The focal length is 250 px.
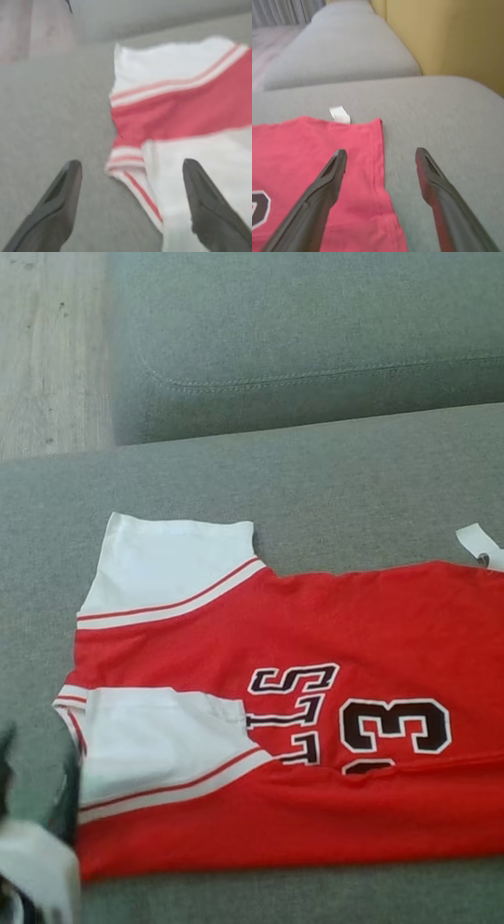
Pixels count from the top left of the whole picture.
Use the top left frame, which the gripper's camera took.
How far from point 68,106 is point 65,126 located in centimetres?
2.9

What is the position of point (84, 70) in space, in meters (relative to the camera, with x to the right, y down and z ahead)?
(-0.048, -0.066, 0.307)

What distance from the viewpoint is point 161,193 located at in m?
0.160

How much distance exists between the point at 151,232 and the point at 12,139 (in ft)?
0.481

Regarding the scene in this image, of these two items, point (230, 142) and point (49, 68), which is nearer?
point (230, 142)

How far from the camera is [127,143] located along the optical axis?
0.631 ft

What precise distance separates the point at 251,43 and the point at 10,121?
28.8 cm

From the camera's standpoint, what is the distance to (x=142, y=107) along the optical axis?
221 mm

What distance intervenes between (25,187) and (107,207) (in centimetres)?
6.4

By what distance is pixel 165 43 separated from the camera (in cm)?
34.4

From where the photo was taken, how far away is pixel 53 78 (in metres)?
0.300

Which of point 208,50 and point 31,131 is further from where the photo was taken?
point 208,50

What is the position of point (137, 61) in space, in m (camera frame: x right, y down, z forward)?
(0.013, -0.075, 0.300)

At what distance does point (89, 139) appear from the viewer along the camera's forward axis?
0.212 meters

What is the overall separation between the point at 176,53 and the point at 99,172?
184mm

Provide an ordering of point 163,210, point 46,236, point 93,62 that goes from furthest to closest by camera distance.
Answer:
point 93,62, point 163,210, point 46,236

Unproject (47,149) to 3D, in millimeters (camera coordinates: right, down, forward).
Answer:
(-65, 19, 209)

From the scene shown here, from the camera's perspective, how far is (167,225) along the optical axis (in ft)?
0.466

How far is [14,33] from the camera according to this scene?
150.3cm

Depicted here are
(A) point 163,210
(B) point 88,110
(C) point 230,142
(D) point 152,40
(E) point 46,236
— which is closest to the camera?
(E) point 46,236

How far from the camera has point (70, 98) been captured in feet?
0.862

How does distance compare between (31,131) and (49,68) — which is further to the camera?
(49,68)

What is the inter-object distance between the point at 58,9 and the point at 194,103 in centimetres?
176.6
